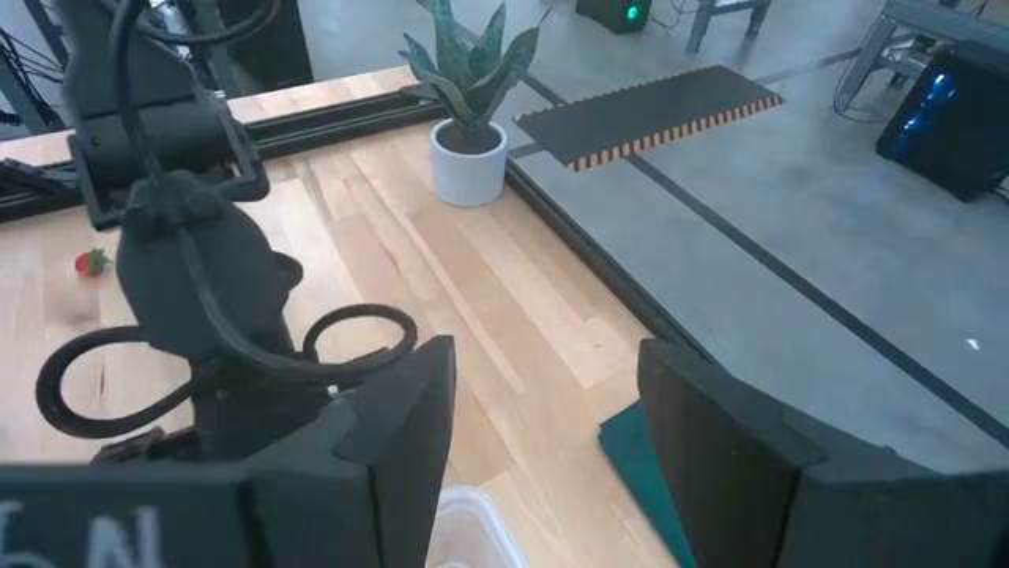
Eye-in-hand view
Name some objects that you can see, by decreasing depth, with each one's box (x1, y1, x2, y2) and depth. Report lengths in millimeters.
1. black floor mat: [516, 66, 784, 172]; 2538 mm
2. black computer tower: [218, 0, 314, 92]; 2508 mm
3. black computer tower: [877, 43, 1009, 202]; 2266 mm
4. potted snake plant: [400, 0, 539, 207]; 556 mm
5. red strawberry: [74, 248, 110, 278]; 535 mm
6. dark green cloth: [599, 401, 697, 568]; 435 mm
7. clear plastic container: [426, 486, 528, 568]; 354 mm

